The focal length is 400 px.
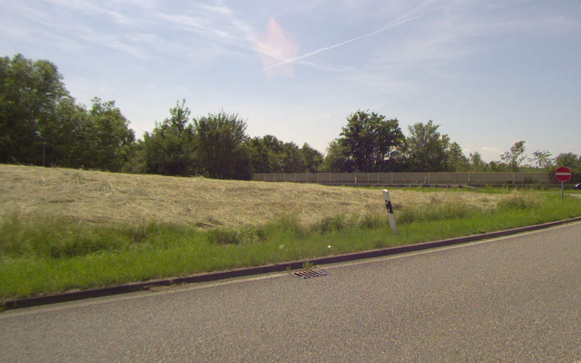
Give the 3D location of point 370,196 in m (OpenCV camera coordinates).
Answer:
(2.96, 0.51, 14.56)

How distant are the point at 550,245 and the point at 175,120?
38167mm

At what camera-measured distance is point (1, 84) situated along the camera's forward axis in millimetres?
35741

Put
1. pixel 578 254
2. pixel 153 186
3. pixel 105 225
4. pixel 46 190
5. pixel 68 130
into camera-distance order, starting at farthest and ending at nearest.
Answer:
pixel 68 130, pixel 153 186, pixel 46 190, pixel 105 225, pixel 578 254

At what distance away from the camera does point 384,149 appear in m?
57.1

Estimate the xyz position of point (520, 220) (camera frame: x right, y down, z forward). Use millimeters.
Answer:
(5781, 957, 9704)

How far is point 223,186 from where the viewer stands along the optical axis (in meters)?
12.9

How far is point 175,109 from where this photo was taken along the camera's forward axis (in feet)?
135

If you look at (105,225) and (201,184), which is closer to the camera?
(105,225)

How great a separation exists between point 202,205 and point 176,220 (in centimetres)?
159

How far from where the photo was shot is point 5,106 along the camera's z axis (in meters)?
32.0

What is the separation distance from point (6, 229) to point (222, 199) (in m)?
5.14

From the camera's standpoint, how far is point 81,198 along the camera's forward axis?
10164 mm

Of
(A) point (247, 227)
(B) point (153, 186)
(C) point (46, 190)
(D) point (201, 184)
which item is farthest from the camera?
(D) point (201, 184)

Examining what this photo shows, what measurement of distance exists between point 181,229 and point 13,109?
3095 centimetres

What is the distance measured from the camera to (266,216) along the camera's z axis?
33.8 feet

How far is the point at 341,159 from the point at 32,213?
53125mm

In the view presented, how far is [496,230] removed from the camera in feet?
29.0

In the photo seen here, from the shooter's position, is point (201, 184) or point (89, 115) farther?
point (89, 115)

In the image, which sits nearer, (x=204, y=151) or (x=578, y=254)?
(x=578, y=254)

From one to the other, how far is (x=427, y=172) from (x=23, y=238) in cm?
4970

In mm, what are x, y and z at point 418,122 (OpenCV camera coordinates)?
(19258, -8564, 58520)

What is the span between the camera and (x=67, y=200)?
9.91 meters
